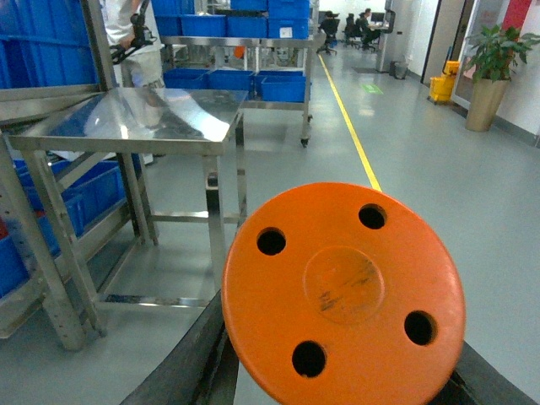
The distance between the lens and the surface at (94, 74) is 137.0 centimetres.
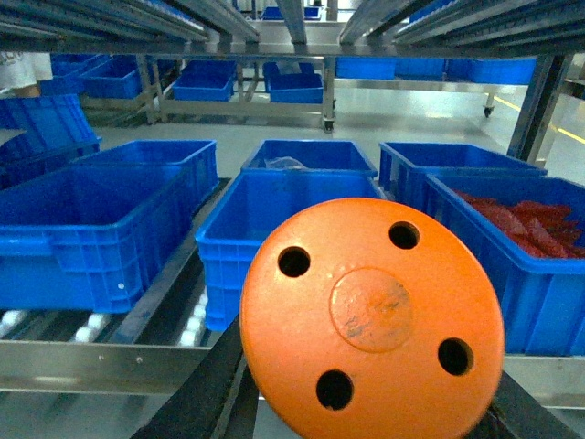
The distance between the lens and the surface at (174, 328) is 62.6 centimetres.
